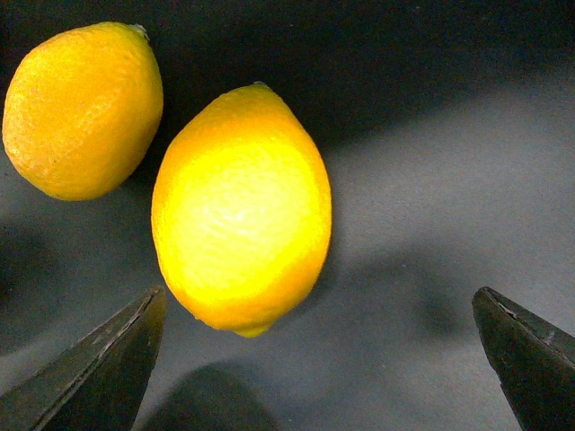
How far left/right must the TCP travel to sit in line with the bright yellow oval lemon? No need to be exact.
Left 2 centimetres.
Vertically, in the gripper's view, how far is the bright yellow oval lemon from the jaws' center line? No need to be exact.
Up 2 centimetres.
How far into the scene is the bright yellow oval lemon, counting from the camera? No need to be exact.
10 centimetres.
